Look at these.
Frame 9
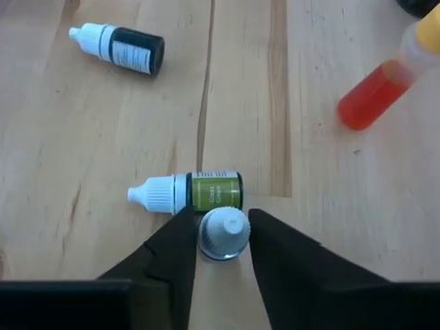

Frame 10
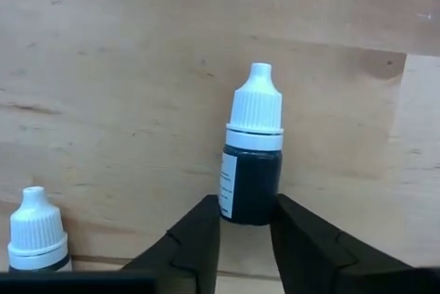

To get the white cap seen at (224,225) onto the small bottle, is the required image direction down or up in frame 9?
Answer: up
